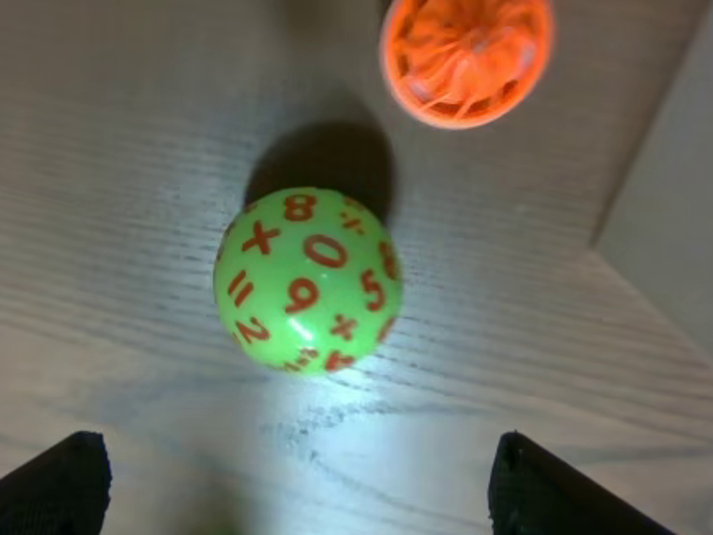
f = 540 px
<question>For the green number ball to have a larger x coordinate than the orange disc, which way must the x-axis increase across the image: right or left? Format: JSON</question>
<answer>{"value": "left"}</answer>
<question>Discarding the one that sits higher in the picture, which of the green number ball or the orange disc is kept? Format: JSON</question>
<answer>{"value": "the green number ball"}</answer>
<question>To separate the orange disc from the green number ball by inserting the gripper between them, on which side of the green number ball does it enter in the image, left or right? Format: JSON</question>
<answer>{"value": "right"}</answer>
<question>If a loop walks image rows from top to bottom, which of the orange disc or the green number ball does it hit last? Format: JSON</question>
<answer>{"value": "the green number ball"}</answer>
